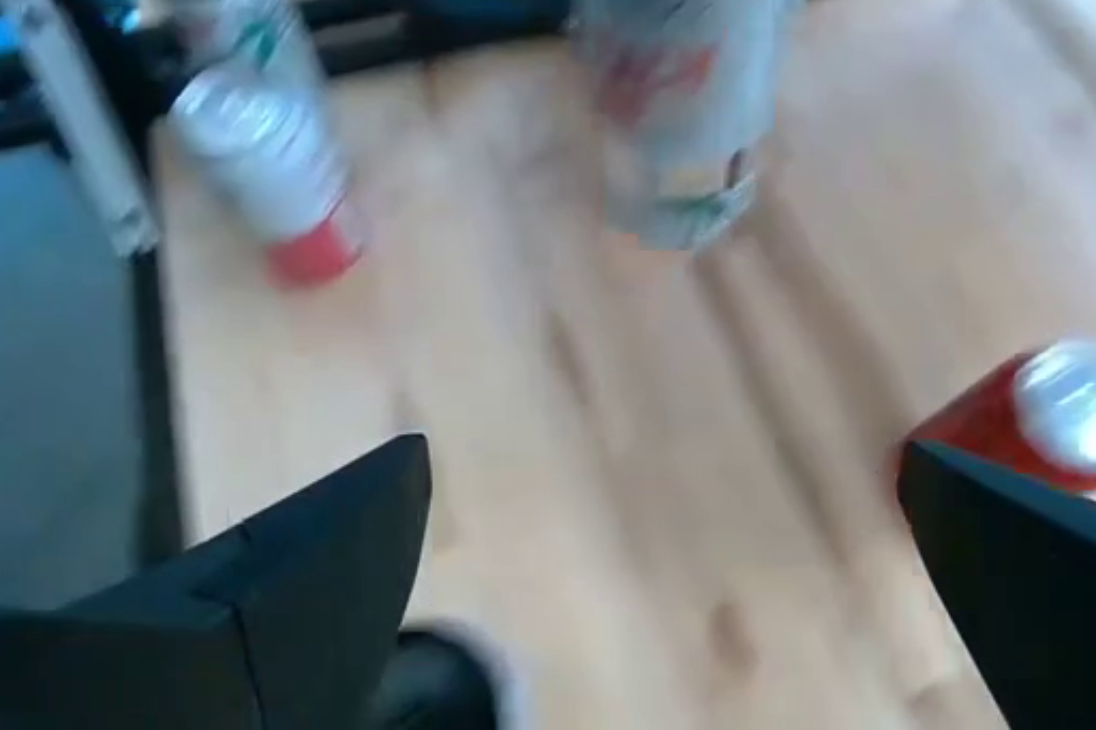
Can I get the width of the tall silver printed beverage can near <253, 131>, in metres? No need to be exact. about 0.06 m
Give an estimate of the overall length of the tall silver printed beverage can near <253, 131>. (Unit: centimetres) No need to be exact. about 13 cm
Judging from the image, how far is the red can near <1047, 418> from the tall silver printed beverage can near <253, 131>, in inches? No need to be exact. about 15 in
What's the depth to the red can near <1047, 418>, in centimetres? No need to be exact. about 28 cm
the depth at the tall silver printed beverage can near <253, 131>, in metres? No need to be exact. about 0.33 m
